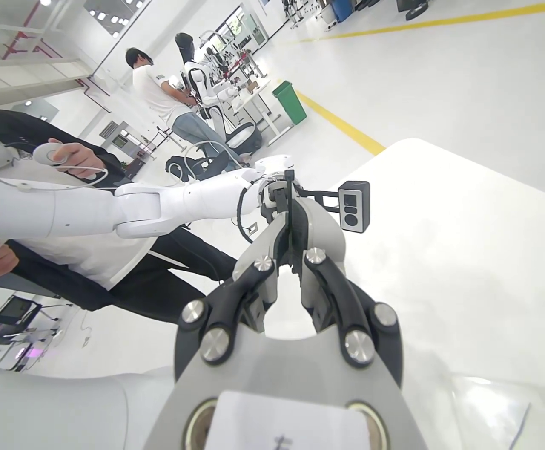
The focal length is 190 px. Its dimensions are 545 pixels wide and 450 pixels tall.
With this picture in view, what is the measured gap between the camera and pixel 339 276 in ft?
0.26

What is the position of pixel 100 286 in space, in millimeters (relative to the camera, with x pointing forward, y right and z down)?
(611, -608, 245)

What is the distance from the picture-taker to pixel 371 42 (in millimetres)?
2869

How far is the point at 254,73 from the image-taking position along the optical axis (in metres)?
5.23

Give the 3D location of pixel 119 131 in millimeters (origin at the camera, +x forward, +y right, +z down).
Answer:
(5295, -4742, -2191)

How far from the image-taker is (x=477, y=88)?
1.36 metres

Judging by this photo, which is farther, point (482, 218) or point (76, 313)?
point (76, 313)

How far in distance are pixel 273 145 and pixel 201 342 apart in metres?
2.86

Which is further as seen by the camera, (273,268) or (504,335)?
(504,335)

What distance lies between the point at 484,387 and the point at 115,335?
132.67 inches

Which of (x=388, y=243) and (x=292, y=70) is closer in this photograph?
(x=388, y=243)

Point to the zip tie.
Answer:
[289, 187]

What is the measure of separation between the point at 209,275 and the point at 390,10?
15.429ft

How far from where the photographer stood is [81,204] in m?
0.36

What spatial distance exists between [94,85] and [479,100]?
7.96m

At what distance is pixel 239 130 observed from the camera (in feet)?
9.56

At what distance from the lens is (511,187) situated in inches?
13.87

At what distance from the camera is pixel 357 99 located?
219.4cm
